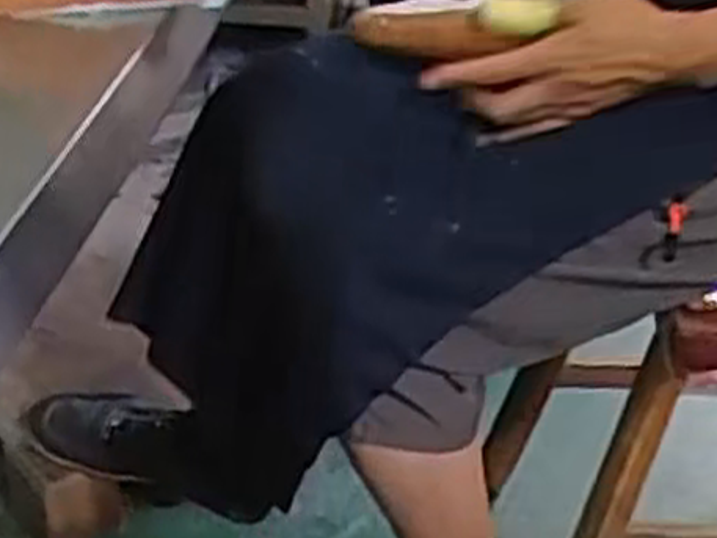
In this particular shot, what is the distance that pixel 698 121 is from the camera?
0.953 m

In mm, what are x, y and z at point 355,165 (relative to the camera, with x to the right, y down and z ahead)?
(-3, -78, 939)

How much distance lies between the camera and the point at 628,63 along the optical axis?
94.5 cm

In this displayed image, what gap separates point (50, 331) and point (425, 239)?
0.729 metres

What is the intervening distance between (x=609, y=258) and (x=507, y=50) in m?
0.170

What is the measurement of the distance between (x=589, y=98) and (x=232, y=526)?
658 millimetres

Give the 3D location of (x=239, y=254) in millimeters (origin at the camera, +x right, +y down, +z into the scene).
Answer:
(-89, -11, 923)

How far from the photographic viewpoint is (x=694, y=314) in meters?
0.996

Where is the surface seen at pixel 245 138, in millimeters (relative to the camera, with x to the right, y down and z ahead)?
(-85, -97, 928)

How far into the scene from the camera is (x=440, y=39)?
3.104ft

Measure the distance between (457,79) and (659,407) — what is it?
1.078ft

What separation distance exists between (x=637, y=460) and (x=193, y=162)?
476mm

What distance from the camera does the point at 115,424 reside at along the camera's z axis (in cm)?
129.3

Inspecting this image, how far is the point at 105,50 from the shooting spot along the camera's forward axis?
0.805 metres

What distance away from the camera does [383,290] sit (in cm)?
91.1

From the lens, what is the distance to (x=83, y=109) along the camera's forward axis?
0.826m

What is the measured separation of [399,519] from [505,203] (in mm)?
328

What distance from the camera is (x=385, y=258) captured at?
0.912 metres
